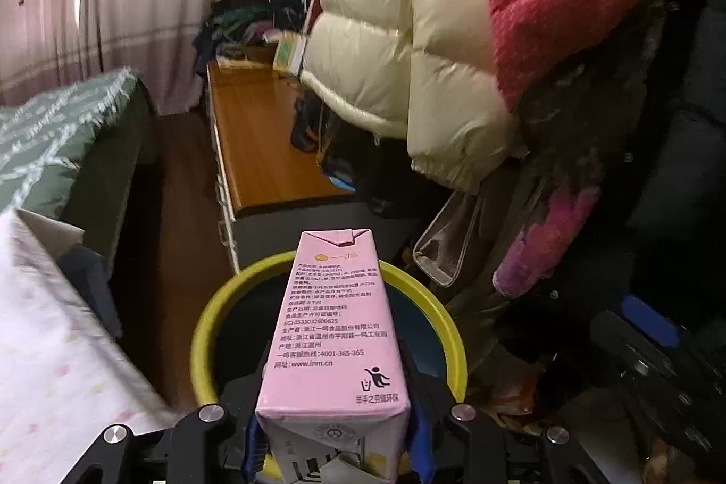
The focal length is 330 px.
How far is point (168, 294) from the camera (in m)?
1.188
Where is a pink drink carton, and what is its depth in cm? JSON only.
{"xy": [336, 337], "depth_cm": 10.4}
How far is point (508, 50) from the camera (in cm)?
17.7
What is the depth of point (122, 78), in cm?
125.9
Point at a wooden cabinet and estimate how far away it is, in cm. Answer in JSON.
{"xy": [256, 144], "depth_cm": 78.0}
